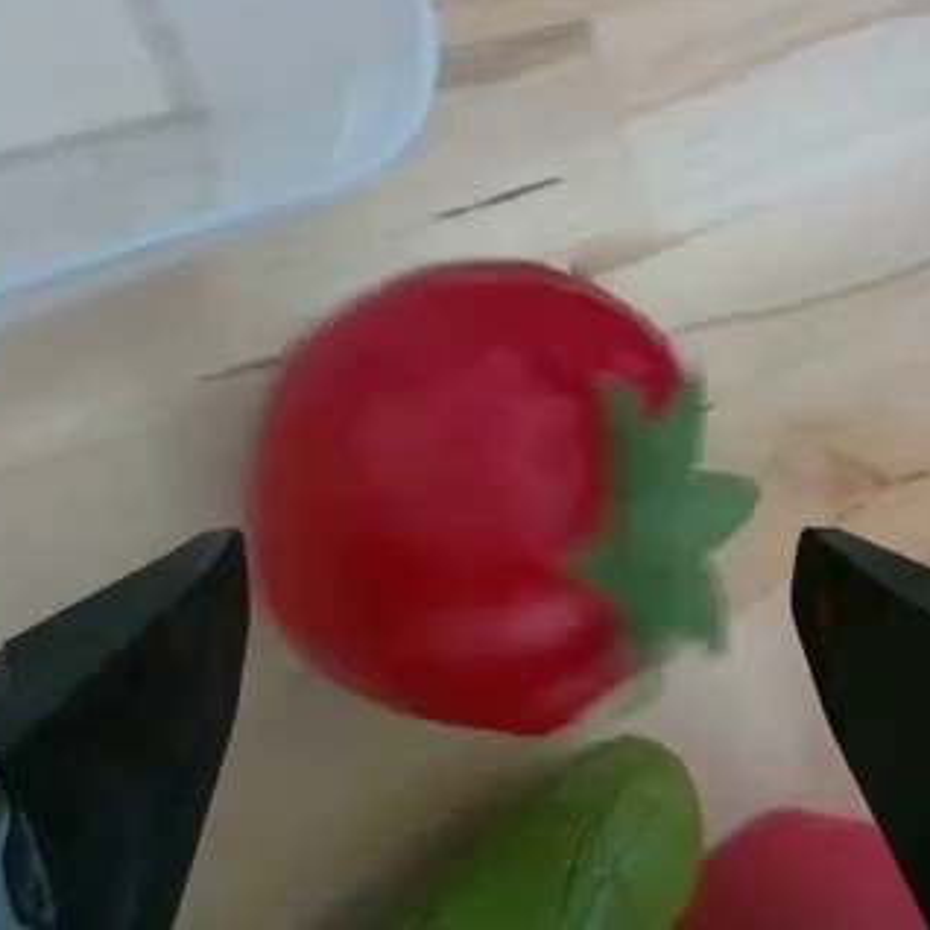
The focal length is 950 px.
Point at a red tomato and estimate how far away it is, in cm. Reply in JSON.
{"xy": [472, 489], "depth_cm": 11.5}
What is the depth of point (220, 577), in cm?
9.6
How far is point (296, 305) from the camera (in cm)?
16.8
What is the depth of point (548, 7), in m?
0.20
